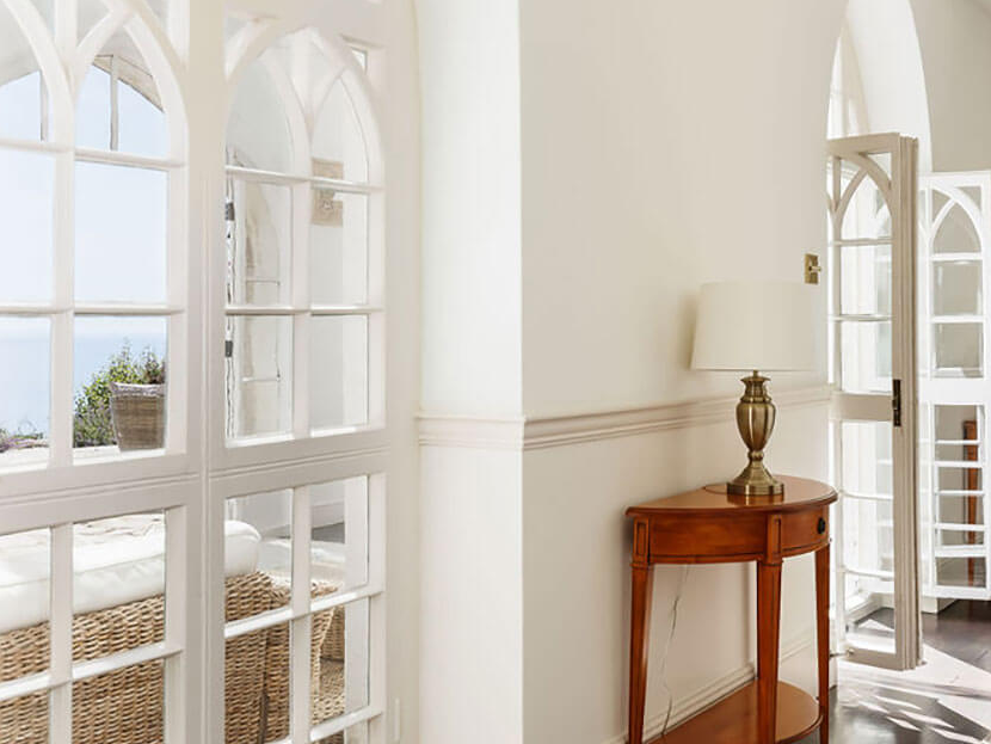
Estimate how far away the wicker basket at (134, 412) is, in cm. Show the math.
Edge pixels: (137, 383), (137, 451)
True span ~ 13.0 cm
Apparent span = 451 - 383 = 68 px
Focal length ~ 1150 px
Distance from the camera = focal length * true span / apparent span = 1150 * 13.0 / 68 = 219.9 cm
